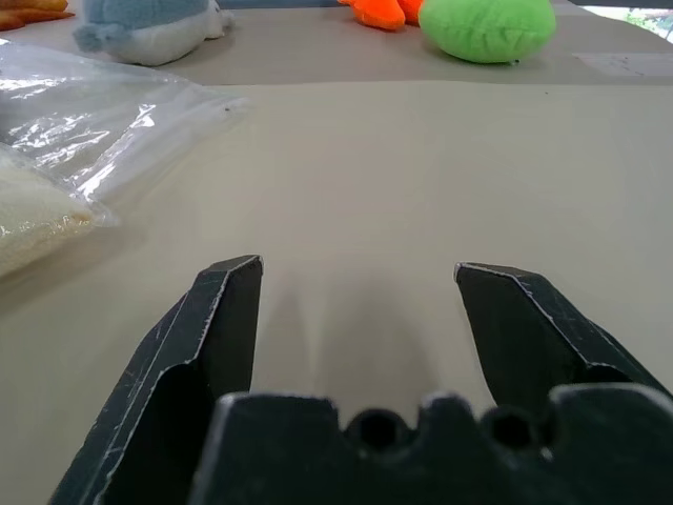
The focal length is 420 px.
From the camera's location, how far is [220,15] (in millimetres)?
366

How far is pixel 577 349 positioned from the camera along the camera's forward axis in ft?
0.204

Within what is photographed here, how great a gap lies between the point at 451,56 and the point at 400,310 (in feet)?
0.911

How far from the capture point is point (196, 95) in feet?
0.772

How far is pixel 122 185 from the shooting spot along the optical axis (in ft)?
0.557

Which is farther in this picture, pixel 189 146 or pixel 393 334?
pixel 189 146

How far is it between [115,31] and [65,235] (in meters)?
0.203

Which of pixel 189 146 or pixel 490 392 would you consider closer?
pixel 490 392

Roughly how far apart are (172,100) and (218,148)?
5.3 cm

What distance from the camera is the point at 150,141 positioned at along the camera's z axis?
0.196 meters

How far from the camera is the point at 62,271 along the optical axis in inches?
5.17

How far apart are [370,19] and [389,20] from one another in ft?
0.074

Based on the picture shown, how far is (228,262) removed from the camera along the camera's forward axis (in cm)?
9.9

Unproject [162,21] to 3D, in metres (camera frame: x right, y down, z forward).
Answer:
(-0.120, -0.163, 0.292)

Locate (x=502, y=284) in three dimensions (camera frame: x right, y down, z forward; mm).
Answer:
(33, 6, 80)

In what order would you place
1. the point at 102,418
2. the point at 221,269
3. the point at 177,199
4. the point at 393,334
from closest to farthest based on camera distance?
the point at 102,418 < the point at 221,269 < the point at 393,334 < the point at 177,199

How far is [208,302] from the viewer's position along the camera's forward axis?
7.0 centimetres

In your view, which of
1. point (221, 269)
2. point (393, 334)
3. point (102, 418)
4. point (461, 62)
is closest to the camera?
point (102, 418)

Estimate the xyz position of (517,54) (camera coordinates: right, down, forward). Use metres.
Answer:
(0.140, -0.148, 0.308)

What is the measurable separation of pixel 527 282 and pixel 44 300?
0.131m

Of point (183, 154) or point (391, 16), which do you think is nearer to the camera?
point (183, 154)

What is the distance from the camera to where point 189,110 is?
0.725 ft

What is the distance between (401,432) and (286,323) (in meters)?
0.065
